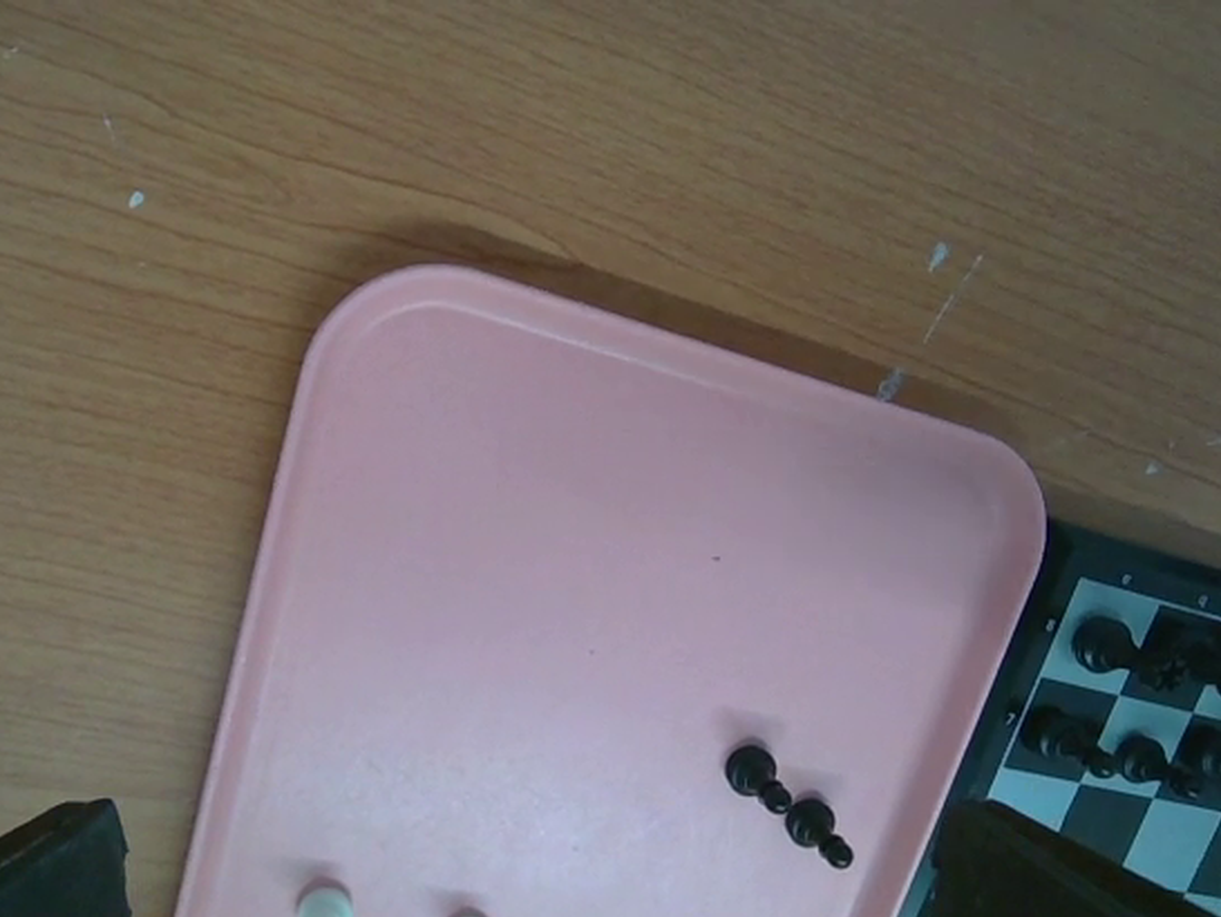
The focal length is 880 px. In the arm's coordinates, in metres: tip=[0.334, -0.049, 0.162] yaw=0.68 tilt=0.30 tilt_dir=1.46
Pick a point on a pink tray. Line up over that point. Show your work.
Pink tray: pixel (580, 549)
Going straight down, the gripper lands at: (413, 549)
Gap right in the picture ~ 0.047 m
Gap up in the picture ~ -0.002 m
Picture right, in the arm's axes = (cos(yaw), sin(yaw)) = (cos(0.68), sin(0.68)) = (0.778, 0.629)
Picture up, in the arm's axes = (-sin(yaw), cos(yaw)) = (-0.629, 0.778)
Move = gap right * picture right + gap up * picture up = 0.047 * (0.778, 0.629) + (-0.002) * (-0.629, 0.778) = (0.038, 0.028) m
New position = tip + move = (0.334, -0.049) + (0.038, 0.028) = (0.372, -0.021) m
Distance to move = sqrt(0.038**2 + 0.028**2) = 0.047 m
Lined up already (within 0.02 m)? 0.047 >= 0.02, so no
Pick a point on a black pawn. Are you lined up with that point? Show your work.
Black pawn: pixel (808, 821)
Going straight down, the gripper lands at: (413, 549)
Gap right in the picture ~ 0.121 m
Gap up in the picture ~ -0.093 m
Picture right, in the arm's axes = (cos(yaw), sin(yaw)) = (cos(0.68), sin(0.68)) = (0.778, 0.629)
Picture up, in the arm's axes = (-sin(yaw), cos(yaw)) = (-0.629, 0.778)
Move = gap right * picture right + gap up * picture up = 0.121 * (0.778, 0.629) + (-0.093) * (-0.629, 0.778) = (0.153, 0.004) m
New position = tip + move = (0.334, -0.049) + (0.153, 0.004) = (0.487, -0.045) m
Distance to move = sqrt(0.153**2 + 0.004**2) = 0.153 m
Lined up (within 0.02 m)? 0.153 >= 0.02, so no
